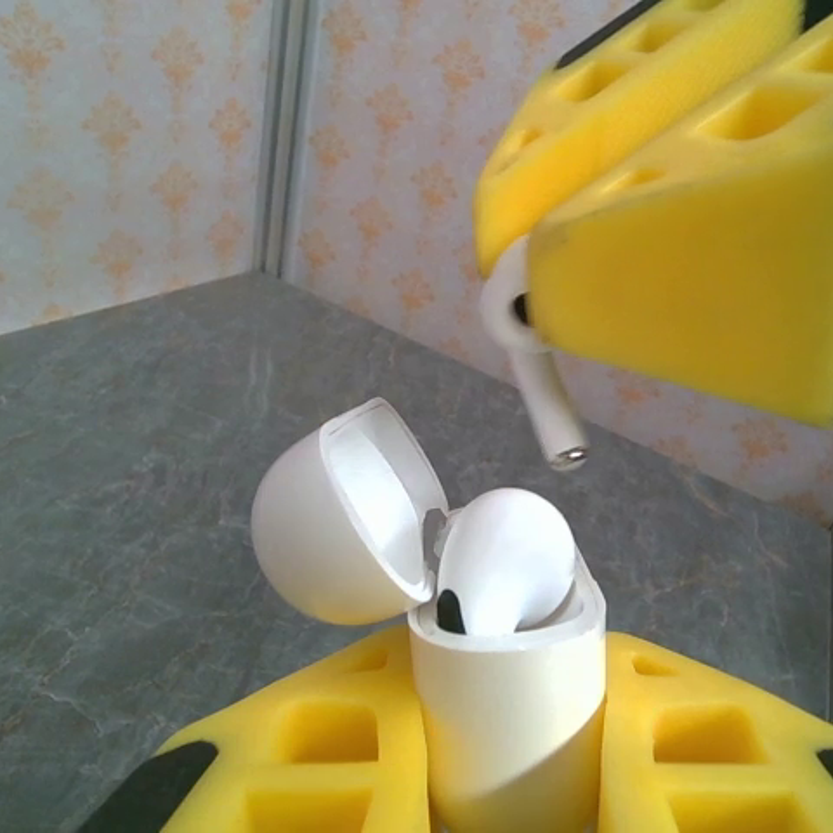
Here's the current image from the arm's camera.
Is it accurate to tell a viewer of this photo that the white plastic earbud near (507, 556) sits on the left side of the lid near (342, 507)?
no

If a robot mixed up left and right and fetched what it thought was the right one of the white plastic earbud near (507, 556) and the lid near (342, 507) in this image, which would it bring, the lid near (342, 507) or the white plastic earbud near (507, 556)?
the lid

